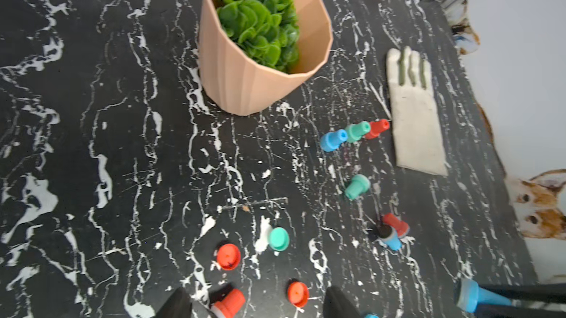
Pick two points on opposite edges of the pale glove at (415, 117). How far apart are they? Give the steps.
True size: about 24.2 cm
Edge pixels: (406, 46), (422, 171)
Apparent size = sqrt((422 - 406)^2 + (171 - 46)^2) = 126 px
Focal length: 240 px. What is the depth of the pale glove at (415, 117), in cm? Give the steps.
Distance = focal length * true size / apparent size = 240 * 24.2 / 126 = 46.1 cm
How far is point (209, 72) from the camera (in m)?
0.26
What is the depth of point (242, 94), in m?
0.26
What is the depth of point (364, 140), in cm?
41.3
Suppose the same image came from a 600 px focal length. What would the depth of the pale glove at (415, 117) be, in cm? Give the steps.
Distance = focal length * true size / apparent size = 600 * 24.2 / 126 = 115.2 cm
